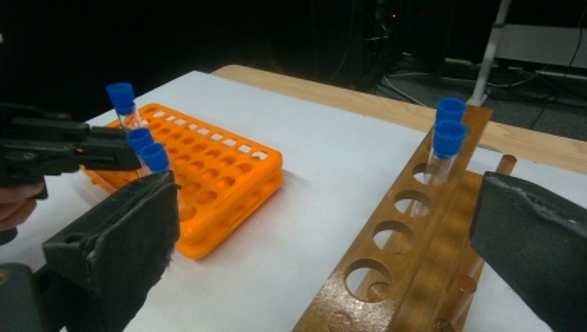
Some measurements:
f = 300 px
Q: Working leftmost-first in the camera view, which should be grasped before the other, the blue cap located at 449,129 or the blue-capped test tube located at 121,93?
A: the blue-capped test tube
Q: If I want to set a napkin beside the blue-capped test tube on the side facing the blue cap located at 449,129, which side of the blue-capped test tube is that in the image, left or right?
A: right
